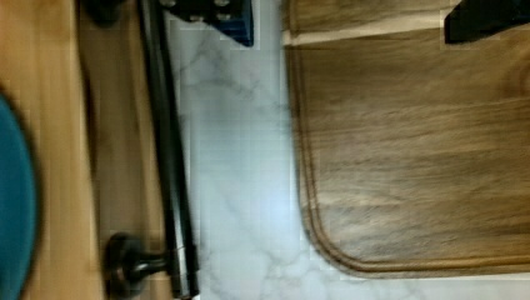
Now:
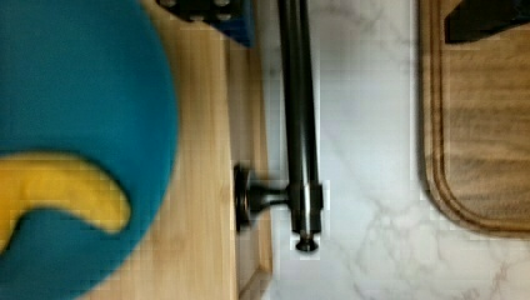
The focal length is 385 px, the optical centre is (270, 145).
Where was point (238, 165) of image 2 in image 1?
[115, 235]
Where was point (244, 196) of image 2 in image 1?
[119, 266]
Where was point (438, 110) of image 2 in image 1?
[309, 166]
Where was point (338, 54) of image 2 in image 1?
[223, 121]
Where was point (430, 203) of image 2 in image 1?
[315, 252]
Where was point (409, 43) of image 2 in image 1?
[283, 107]
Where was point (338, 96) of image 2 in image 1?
[226, 159]
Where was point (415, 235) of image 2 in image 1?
[305, 282]
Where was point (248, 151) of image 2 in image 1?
[135, 220]
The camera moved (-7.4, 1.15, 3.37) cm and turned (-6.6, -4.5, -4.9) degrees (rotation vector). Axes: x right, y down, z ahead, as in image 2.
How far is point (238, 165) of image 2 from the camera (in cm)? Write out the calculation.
In image 1: (115, 235)
Lens distortion: small
With the camera's turn undone = (115, 235) rotated by (6.6, 4.5, 4.9) degrees = (147, 176)
Parallax in x = 147 - 238 = -91 px
Pixels from centre = 147 - 270 = -123 px
Depth = (focal length * move right - pixels from centre * move ahead) / parallax = (385 * (-7.4) - (-123) * 3.37) / (-91) = (-2849 - (-414.51)) / (-91) = -2434.49 / (-91) = 26.8 cm
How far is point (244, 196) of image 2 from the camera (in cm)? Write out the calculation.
In image 1: (119, 266)
Lens distortion: small
With the camera's turn undone = (119, 266) rotated by (6.6, 4.5, 4.9) degrees = (149, 205)
Parallax in x = 149 - 244 = -95 px
Pixels from centre = 149 - 270 = -121 px
Depth = (focal length * move right - pixels from centre * move ahead) / parallax = (385 * (-7.4) - (-121) * 3.37) / (-95) = (-2849 - (-407.77)) / (-95) = -2441.23 / (-95) = 25.7 cm
